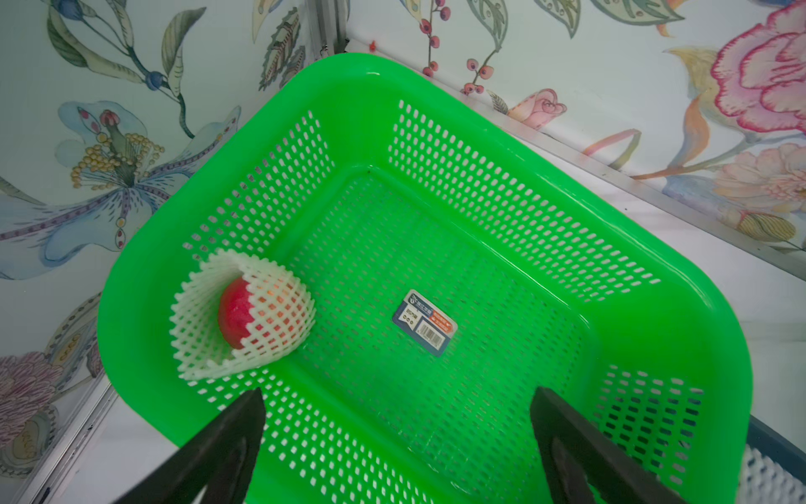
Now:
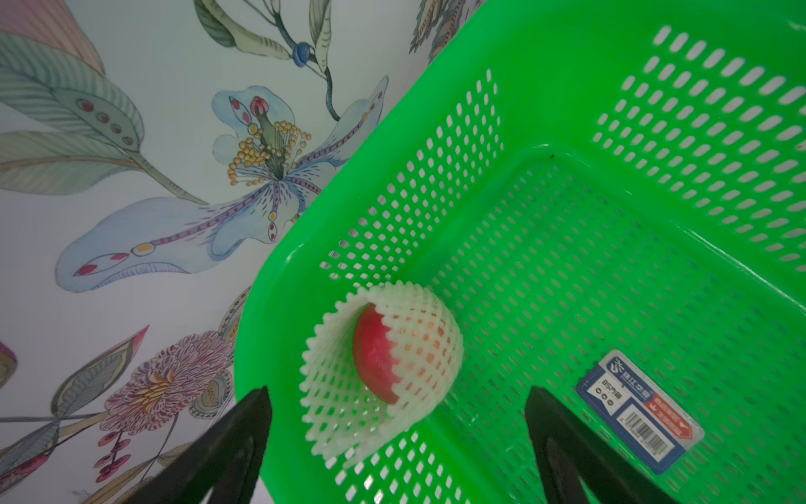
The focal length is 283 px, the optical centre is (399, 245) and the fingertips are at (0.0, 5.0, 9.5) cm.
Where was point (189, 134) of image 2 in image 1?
[30, 135]
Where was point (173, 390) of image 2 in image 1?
out of view
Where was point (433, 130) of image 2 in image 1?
[272, 146]
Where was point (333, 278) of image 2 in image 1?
[196, 259]
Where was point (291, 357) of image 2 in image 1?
[156, 320]
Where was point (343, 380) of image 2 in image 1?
[207, 333]
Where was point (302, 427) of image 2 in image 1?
[173, 363]
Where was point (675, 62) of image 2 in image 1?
[410, 119]
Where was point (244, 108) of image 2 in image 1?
[93, 118]
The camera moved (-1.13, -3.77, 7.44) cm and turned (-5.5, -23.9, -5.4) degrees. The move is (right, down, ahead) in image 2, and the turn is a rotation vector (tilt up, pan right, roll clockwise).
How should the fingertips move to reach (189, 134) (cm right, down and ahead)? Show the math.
Same point in image 1: (30, 135)
Lens distortion: small
Without the rotation = (30, 135) rotated by (5.5, 23.9, 5.4) degrees = (246, 122)
Shift in x = 246 - 189 = 57 px
Pixels from centre = 246 - 399 = -153 px
Depth = (focal length * move right - pixels from centre * move ahead) / shift = (283 * (-1.13) - (-153) * 7.44) / 57 = (-319.79 - (-1138.32)) / 57 = 818.53 / 57 = 14.4 cm
Right of the camera ~ -10.7 cm
Down from the camera ~ -5.3 cm
From the fingertips = (right, down, depth) - fingertips = (-10.7, -5.3, 14.4) - (0.0, 5.0, 9.5) = (-10.7, -10.3, 4.9) cm
Between the fingers? no
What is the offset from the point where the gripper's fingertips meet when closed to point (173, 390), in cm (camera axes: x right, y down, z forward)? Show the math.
Same point in image 1: out of view, so can't triangulate
Estimated depth ~ 22.9 cm
Right of the camera ~ -18.4 cm
Down from the camera ~ 11.1 cm
From the fingertips = (right, down, depth) - fingertips = (-18.4, 11.1, 22.9) - (0.0, 5.0, 9.5) = (-18.4, 6.1, 13.4) cm
Between the fingers? no
